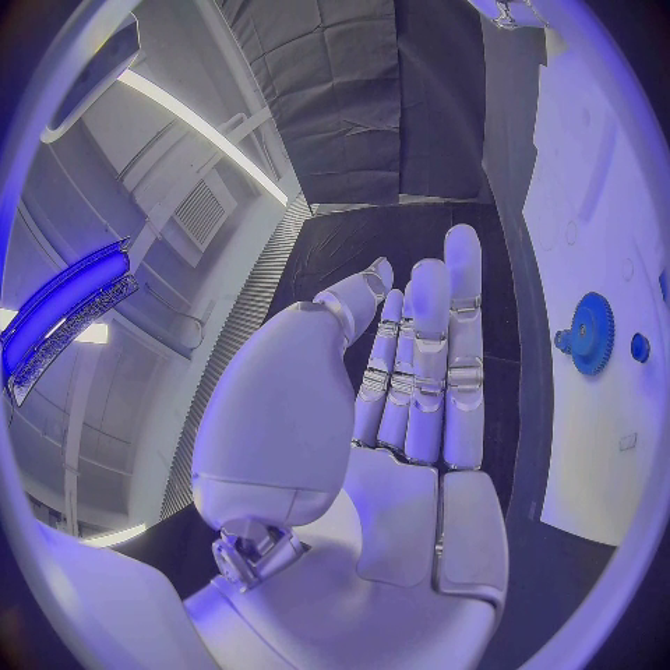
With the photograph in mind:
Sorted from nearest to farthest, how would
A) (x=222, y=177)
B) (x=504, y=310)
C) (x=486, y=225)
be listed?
(x=504, y=310) → (x=486, y=225) → (x=222, y=177)

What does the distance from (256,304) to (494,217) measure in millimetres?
1572

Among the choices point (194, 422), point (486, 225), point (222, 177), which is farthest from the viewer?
point (222, 177)

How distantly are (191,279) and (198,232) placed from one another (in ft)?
1.244

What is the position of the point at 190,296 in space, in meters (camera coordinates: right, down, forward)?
(-1.456, -0.321, 1.520)

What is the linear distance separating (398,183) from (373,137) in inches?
10.30

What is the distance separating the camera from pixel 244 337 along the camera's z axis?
116.6 cm

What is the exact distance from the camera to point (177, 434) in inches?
40.25

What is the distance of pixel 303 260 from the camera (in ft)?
3.804

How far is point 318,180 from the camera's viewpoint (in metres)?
1.056

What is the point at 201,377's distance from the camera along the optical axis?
3.783ft

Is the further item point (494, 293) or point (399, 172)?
point (399, 172)

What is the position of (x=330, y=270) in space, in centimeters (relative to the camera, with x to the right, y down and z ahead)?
(-4.4, -30.4, 104.3)

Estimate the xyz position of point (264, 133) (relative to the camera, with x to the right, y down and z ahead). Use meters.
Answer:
(-0.919, -2.045, 1.739)

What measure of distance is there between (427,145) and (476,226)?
1.401 ft

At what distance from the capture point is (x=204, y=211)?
1.357 meters

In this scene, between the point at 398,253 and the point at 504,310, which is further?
the point at 398,253

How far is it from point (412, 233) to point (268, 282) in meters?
0.982

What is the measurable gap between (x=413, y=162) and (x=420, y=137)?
12.7 cm

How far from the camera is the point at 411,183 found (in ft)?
3.021

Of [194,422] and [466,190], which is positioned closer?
[466,190]

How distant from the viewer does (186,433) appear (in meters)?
1.017

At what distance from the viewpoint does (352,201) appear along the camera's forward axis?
1.125 m
